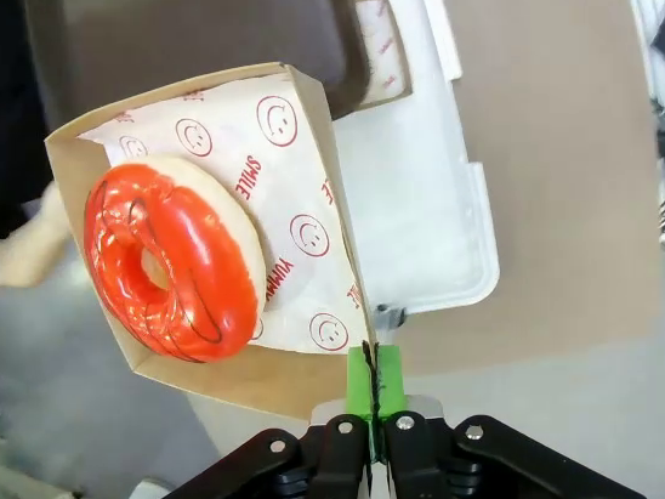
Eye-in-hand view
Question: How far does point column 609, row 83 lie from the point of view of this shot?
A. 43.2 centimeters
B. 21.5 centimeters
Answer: A

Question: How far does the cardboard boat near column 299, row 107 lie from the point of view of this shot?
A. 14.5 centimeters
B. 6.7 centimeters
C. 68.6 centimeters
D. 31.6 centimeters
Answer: A

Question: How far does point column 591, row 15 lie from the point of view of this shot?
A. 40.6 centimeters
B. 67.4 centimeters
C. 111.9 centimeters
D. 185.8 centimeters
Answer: A

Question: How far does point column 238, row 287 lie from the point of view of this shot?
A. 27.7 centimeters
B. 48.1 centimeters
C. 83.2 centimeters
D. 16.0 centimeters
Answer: D

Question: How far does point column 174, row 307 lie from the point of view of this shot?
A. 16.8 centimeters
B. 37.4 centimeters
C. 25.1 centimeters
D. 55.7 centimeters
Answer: A

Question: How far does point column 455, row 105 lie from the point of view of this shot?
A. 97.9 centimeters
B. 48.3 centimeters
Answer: B

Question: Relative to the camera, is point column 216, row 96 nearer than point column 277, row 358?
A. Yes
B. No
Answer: A

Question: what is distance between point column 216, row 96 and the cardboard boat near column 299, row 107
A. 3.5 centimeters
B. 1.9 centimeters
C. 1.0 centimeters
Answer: A

